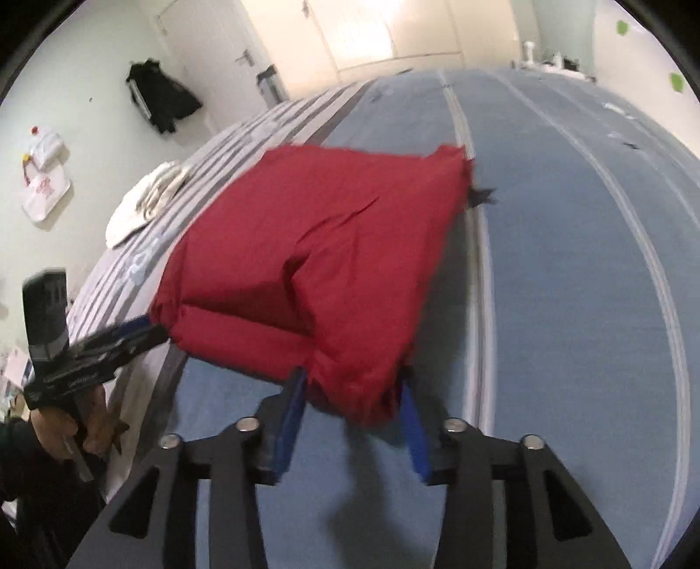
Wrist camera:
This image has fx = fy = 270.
> Tell me the distance between the camera and pixel (164, 111). Report lengths in meters. Reply in plain English.
Along the camera's viewing axis, pixel (164, 111) is 1.56 m out.
> What distance separates pixel (560, 154) from the camera (meters)? Reply in plain English.
Seen from the camera, pixel (560, 154) lies at a depth of 0.23 m.
> When you look at this photo, can you tell me which of the two, pixel (196, 114) or pixel (475, 156), is positioned farther away from the camera that took it? Reply in plain English.
Of pixel (196, 114) and pixel (475, 156), the more distant from the viewpoint is pixel (196, 114).
> What distance is pixel (205, 139) from the camera at (meters)? Reply in plain English.
The depth of pixel (205, 139) is 2.26 m.
